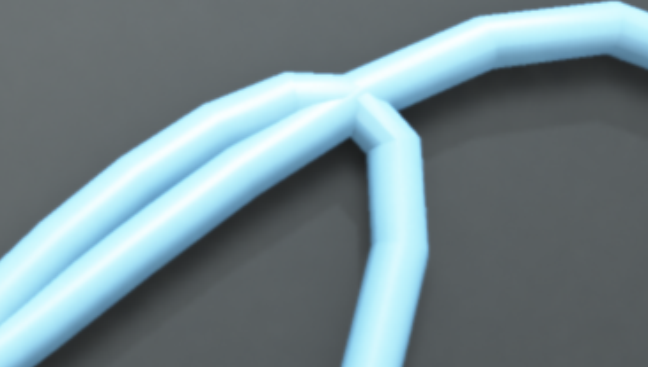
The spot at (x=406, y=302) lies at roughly 16.2 centimeters from the camera.
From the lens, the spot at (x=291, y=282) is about 16.7 centimeters away.
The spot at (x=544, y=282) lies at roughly 17.3 centimeters from the camera.
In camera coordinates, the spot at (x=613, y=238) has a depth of 17.6 centimeters.
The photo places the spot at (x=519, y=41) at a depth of 17.3 centimeters.
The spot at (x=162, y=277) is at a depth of 16.4 centimeters.
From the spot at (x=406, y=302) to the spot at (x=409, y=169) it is 1.5 centimeters.
